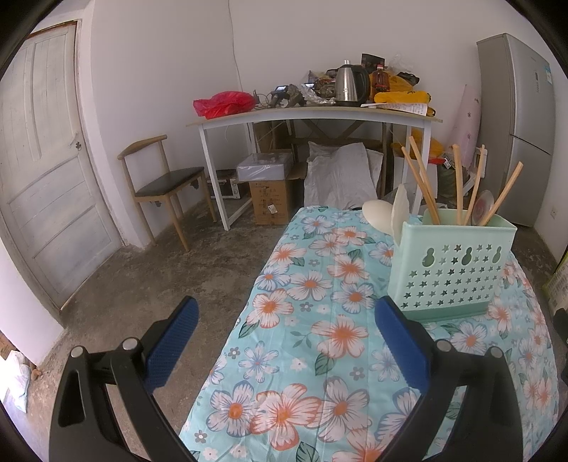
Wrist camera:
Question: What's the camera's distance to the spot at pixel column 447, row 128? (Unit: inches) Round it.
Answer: It's roughly 55 in from the lens.

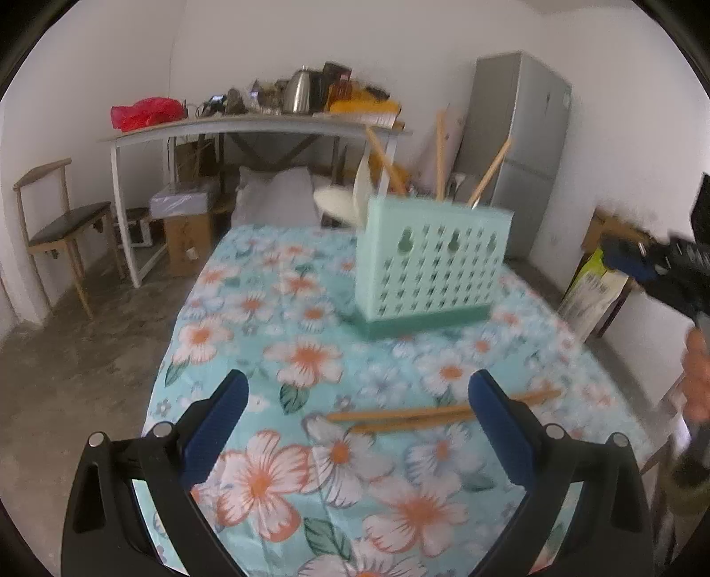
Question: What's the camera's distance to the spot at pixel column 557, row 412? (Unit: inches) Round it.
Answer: It's roughly 8 in from the lens.

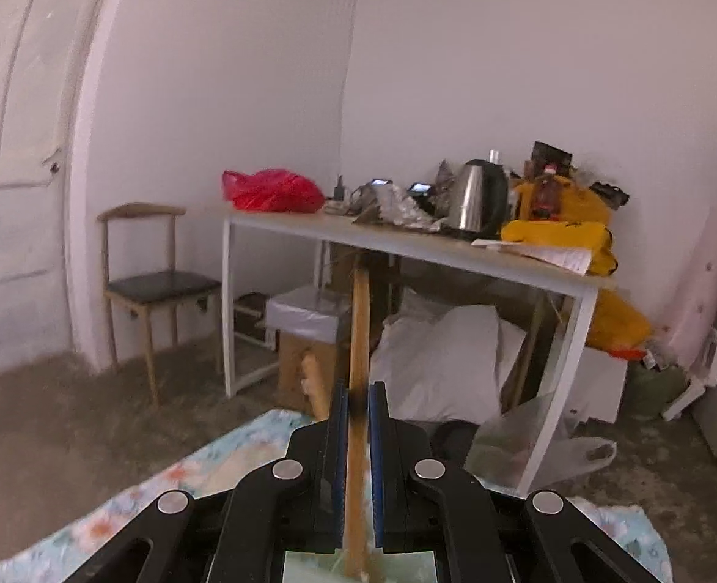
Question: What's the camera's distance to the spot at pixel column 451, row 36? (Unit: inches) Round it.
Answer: It's roughly 73 in from the lens.

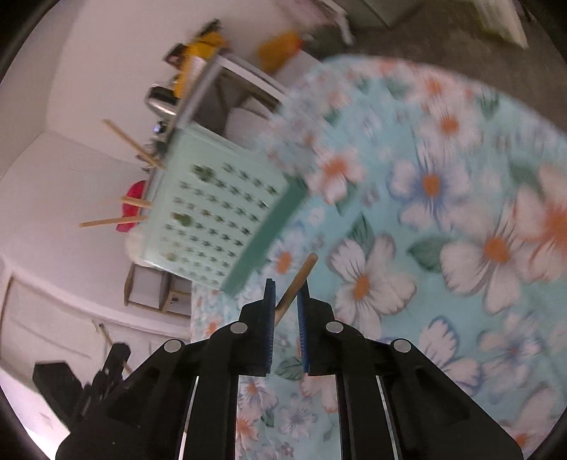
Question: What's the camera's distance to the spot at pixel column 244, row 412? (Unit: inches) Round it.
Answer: It's roughly 7 in from the lens.

